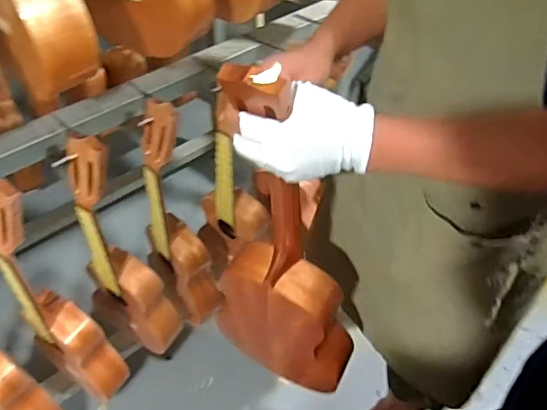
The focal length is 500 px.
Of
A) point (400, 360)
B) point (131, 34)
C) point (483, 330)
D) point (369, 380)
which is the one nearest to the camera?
point (131, 34)

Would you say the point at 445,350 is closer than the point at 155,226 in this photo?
Yes

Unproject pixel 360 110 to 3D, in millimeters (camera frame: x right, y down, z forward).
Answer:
(84, -92, 487)

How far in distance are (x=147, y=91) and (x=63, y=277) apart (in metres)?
0.911

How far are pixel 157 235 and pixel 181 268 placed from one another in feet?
0.278

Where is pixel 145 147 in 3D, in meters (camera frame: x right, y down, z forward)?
(-0.219, -0.099, 0.840)

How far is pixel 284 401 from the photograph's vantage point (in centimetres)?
127.3

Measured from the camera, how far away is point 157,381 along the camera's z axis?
4.426 feet

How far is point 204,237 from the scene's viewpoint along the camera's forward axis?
1266mm

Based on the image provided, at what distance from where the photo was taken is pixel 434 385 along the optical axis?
0.879 m

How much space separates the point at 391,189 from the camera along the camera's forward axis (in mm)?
721

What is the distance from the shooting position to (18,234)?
2.253 ft

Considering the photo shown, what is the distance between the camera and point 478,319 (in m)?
0.725

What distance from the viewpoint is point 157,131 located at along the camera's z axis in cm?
80.8

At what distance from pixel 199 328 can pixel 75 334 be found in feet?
1.925

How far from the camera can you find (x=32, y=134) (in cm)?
80.5

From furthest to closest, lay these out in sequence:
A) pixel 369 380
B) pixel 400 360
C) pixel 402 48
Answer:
pixel 369 380 → pixel 400 360 → pixel 402 48

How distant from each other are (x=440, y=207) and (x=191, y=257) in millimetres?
523

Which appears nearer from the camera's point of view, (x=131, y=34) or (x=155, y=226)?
(x=131, y=34)

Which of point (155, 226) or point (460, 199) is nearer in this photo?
point (460, 199)

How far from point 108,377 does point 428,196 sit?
69.1cm

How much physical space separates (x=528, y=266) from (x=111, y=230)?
1.303 metres

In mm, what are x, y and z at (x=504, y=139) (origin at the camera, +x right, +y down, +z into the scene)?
(217, -62, 484)
